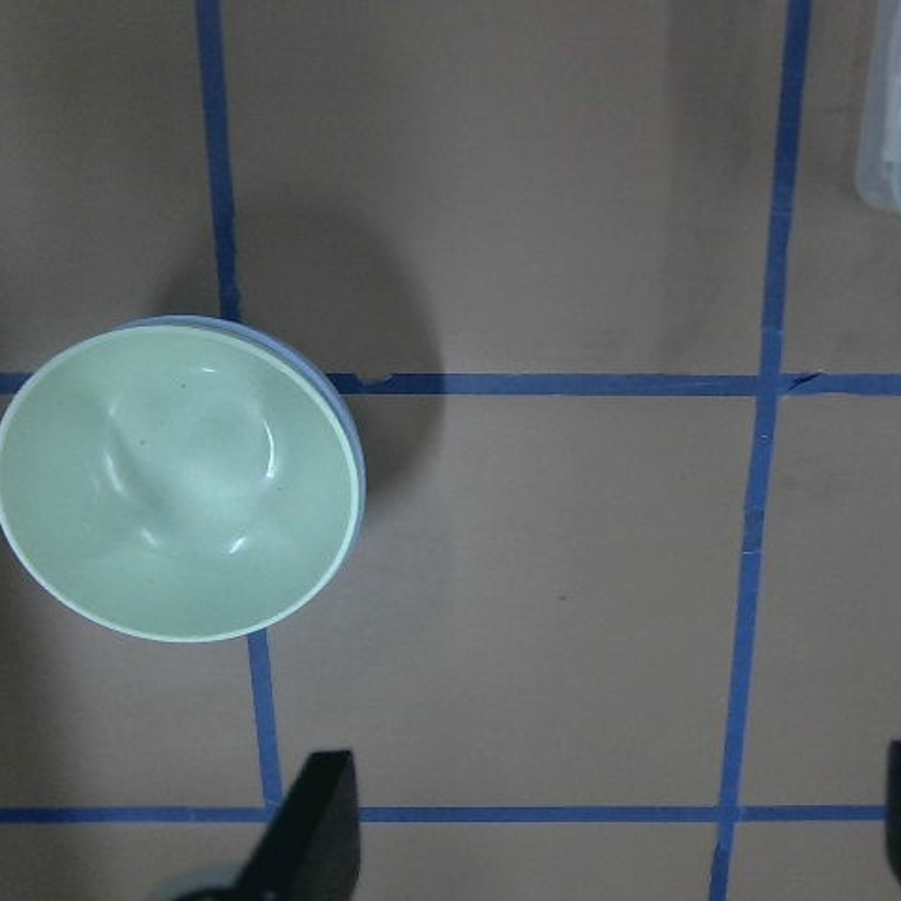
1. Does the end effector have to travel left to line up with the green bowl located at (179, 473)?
yep
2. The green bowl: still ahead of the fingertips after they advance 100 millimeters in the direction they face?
yep
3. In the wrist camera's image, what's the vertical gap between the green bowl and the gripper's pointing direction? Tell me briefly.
20 millimeters up in the tool frame.
